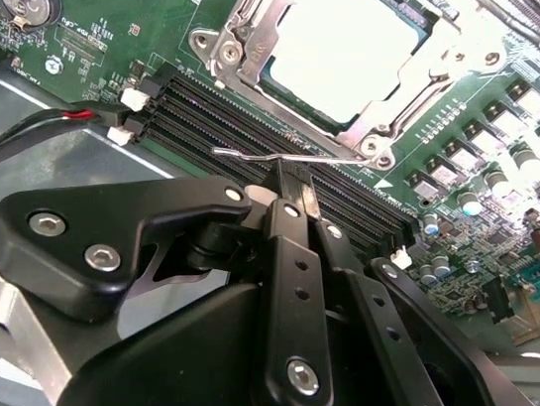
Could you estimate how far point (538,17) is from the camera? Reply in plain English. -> The z-distance from the camera to point (538,17) is 13.5 cm.
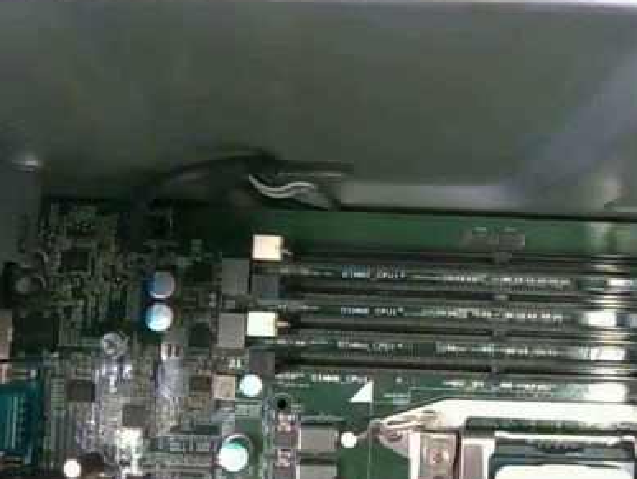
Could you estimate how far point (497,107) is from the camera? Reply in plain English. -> The z-distance from the camera to point (497,107) is 10.4 cm.
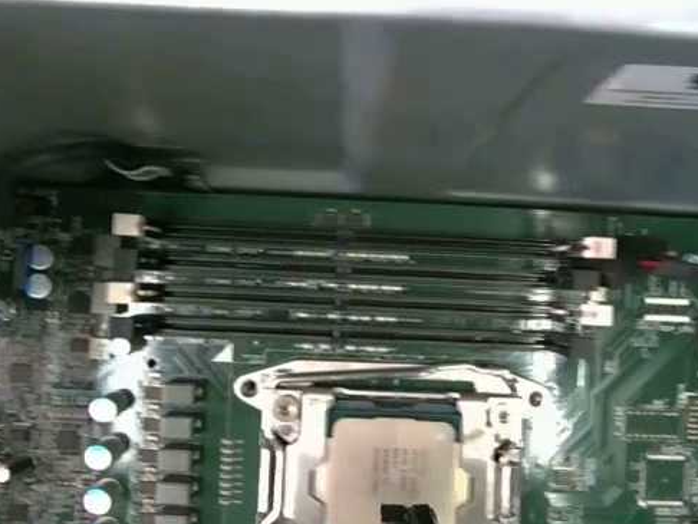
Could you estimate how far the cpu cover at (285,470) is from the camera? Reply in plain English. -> The z-distance from the camera to the cpu cover at (285,470) is 17.9 cm.
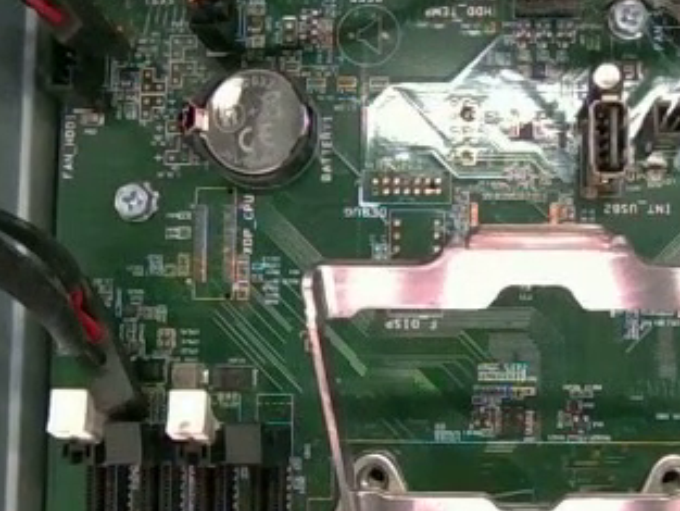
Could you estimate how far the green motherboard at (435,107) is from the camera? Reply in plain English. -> The z-distance from the camera to the green motherboard at (435,107) is 16.7 cm.
